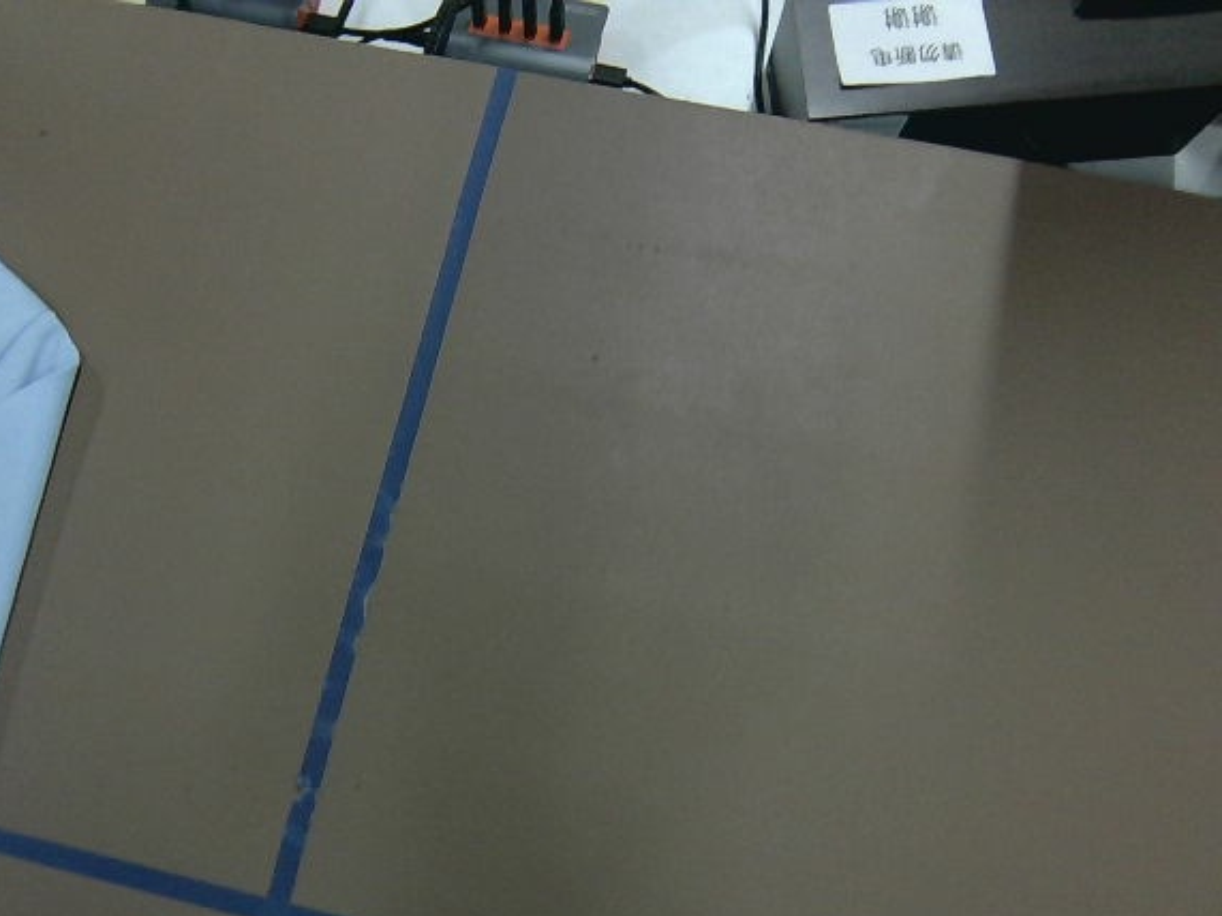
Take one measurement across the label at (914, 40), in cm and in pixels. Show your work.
Actual size ≈ 7.9 cm
Endpoints: (834, 44), (986, 37)
Size in the image = √((986 − 834)² + (44 − 37)²) = 152 px
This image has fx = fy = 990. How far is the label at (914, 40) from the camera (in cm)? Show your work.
Depth = focal length × actual size / size in the image = 990 × 7.9 / 152 = 51.5 cm
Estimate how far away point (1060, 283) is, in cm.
45.0
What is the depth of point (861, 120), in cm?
51.5
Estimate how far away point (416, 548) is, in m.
0.44
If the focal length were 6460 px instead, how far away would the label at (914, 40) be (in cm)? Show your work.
Depth = focal length × actual size / size in the image = 6460 × 7.9 / 152 = 335.8 cm
